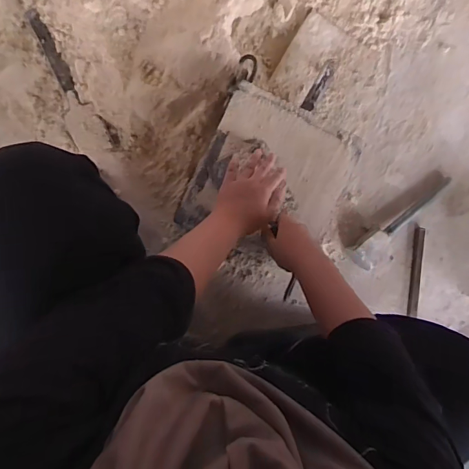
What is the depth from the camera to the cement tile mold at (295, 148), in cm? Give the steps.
Edge pixels: (253, 55), (179, 229)
Actual span parallel to the image plane ≈ 34.2 cm
Span in pixels = √((253 - 179)² + (229 - 55)²) = 189 px
Focal length ≈ 410 px
Depth = focal length · actual span / span in pixels = 410 · 34.2 / 189 = 74.2 cm
